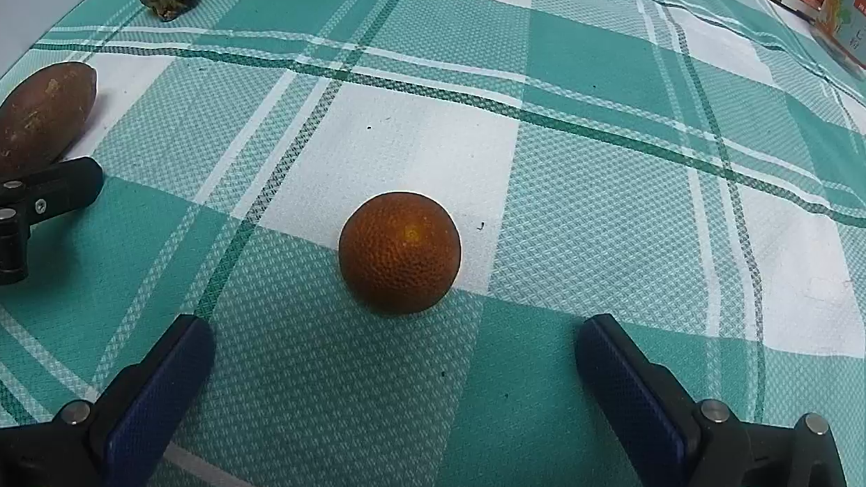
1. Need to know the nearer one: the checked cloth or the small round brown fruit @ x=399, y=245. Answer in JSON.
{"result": "small round brown fruit"}
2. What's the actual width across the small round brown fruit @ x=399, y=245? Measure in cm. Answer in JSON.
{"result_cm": 3.0}
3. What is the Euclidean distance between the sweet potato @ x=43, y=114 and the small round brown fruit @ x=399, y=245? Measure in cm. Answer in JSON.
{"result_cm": 15.7}
